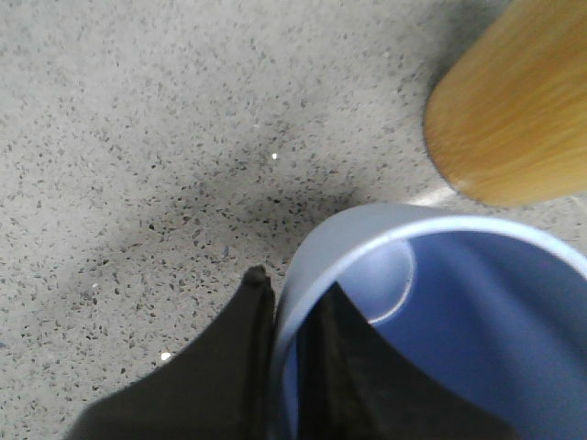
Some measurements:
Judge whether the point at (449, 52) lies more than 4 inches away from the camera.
yes
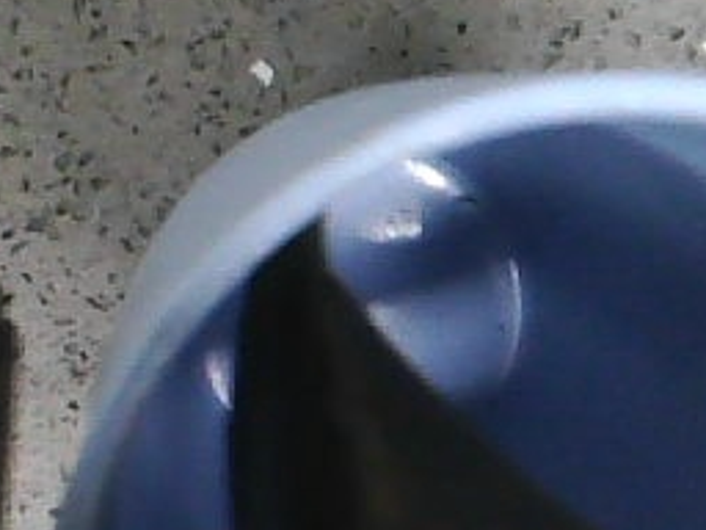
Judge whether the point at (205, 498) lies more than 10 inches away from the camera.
no
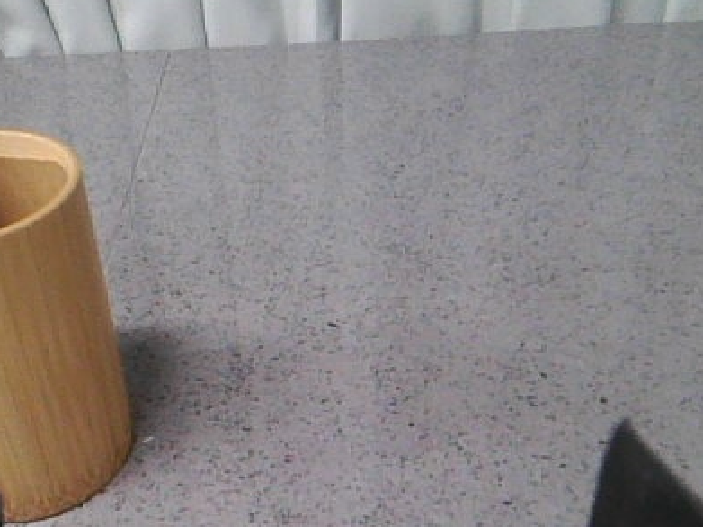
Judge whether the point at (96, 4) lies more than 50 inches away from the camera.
no
